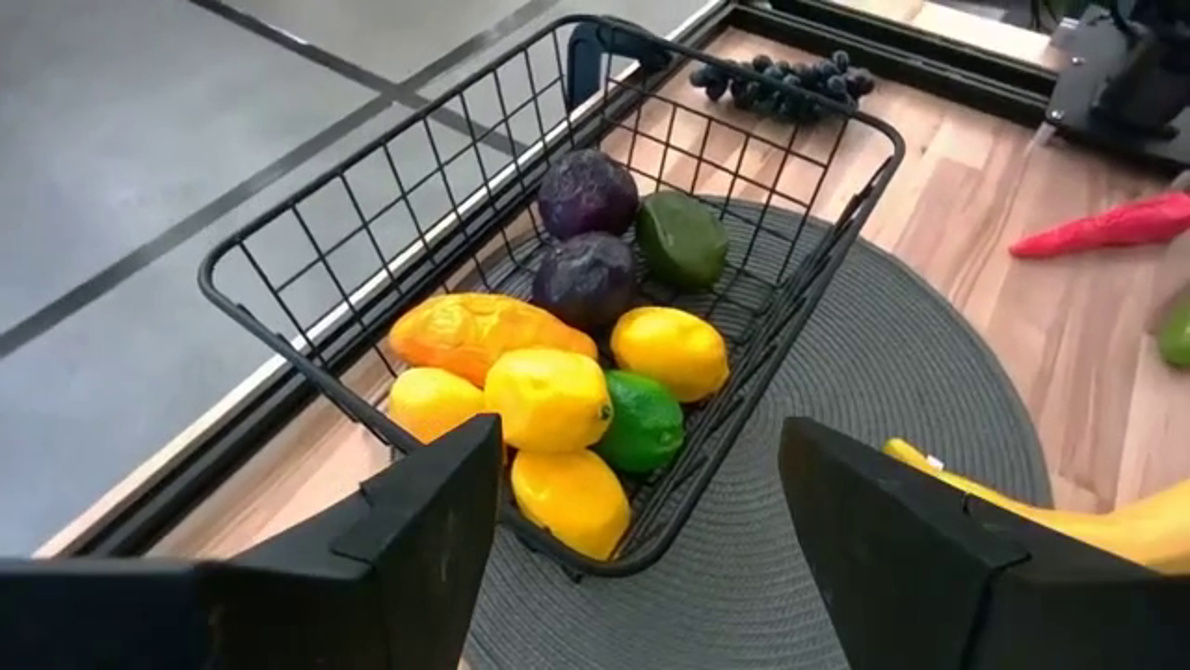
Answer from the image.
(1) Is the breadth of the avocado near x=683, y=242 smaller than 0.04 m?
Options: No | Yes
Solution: No
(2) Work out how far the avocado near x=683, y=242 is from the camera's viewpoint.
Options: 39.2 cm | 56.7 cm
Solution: 39.2 cm
